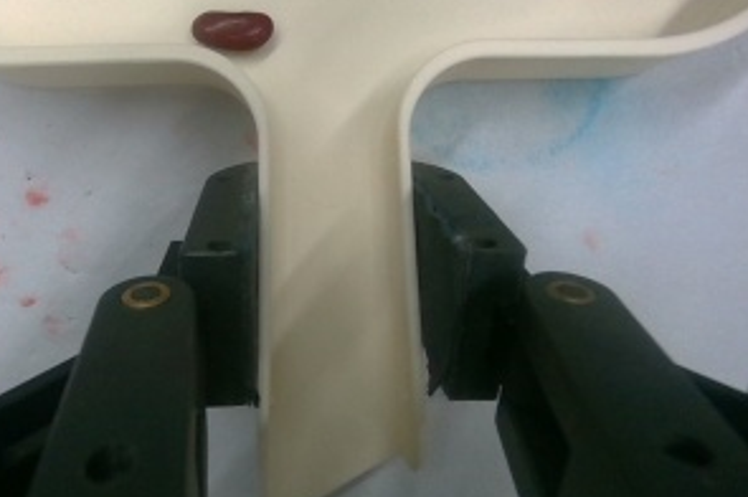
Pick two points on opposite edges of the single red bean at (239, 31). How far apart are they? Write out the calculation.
True span ≈ 1.5 cm
Edges: (193, 31), (272, 31)
Span in the image = 272 - 193 = 79 px
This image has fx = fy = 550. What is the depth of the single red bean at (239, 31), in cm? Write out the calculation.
Distance from the camera = focal length * true span / span in the image = 550 * 1.5 / 79 = 10.4 cm
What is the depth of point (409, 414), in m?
0.099
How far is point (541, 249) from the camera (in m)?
0.111
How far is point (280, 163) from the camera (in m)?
0.104
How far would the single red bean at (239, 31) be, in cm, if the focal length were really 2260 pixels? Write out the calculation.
Distance from the camera = focal length * true span / span in the image = 2260 * 1.5 / 79 = 42.9 cm
